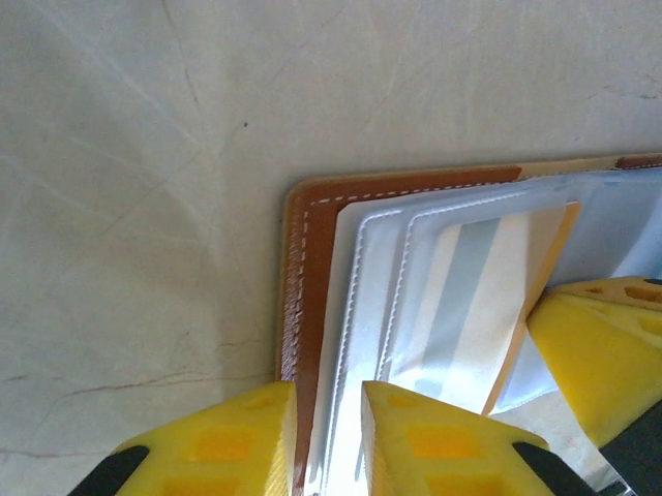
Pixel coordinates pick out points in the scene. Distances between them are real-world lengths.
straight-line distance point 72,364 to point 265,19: 65 mm
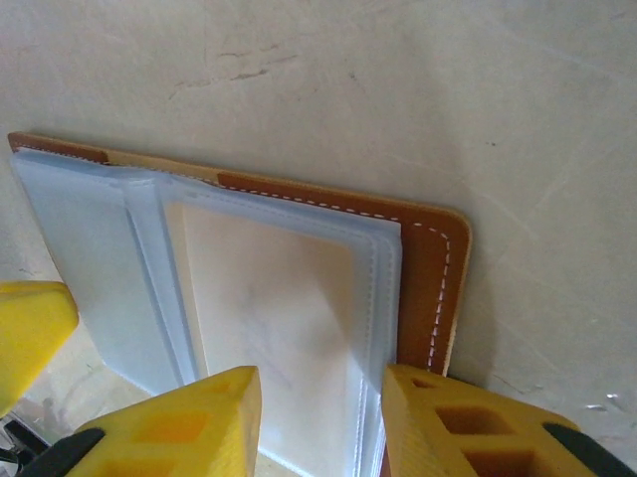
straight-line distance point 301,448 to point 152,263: 74 mm
